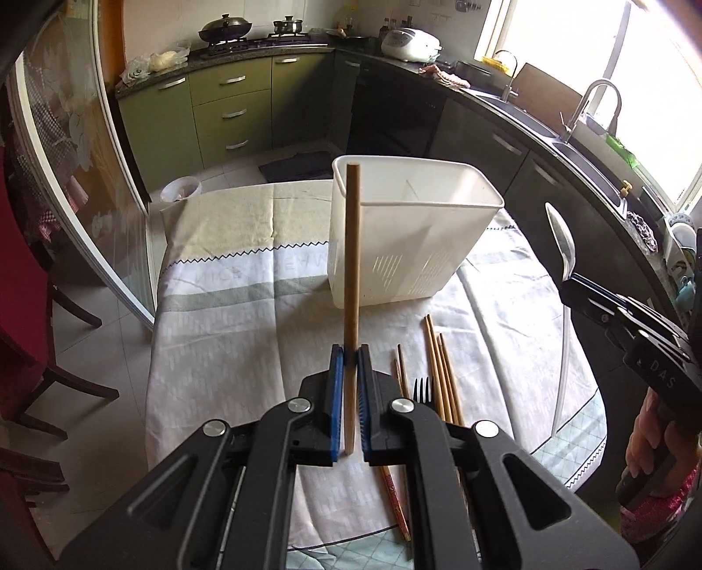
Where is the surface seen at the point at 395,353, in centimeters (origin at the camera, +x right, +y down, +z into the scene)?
(5.1, 7.1, 28.3)

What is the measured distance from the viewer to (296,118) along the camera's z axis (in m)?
1.48

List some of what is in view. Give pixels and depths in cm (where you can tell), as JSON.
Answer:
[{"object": "white basket", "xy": [417, 246], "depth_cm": 22.2}, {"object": "single wooden chopstick", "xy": [352, 263]}, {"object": "spoon", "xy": [564, 246], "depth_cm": 13.3}, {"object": "cloth-covered counter", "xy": [228, 333], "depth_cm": 27.0}, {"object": "black plastic fork", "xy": [424, 390], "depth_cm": 26.2}]

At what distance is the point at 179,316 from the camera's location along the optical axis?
0.883 feet

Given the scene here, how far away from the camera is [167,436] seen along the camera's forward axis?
19.7 centimetres

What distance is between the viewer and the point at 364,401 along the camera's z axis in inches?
3.29

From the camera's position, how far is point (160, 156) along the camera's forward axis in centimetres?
114.0

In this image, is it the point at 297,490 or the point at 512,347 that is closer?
the point at 297,490

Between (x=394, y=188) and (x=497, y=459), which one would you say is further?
(x=394, y=188)

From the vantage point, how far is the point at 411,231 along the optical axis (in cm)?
20.3

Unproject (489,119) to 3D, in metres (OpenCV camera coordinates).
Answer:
(0.503, -0.602, 0.728)

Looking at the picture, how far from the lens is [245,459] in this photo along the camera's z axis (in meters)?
0.07

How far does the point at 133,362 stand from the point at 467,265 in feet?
4.06

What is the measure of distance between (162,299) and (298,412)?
0.29 m

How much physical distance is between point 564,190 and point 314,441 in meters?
0.96

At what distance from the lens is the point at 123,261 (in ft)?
2.35

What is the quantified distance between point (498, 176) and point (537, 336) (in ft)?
2.48

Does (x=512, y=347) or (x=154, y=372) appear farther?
(x=512, y=347)
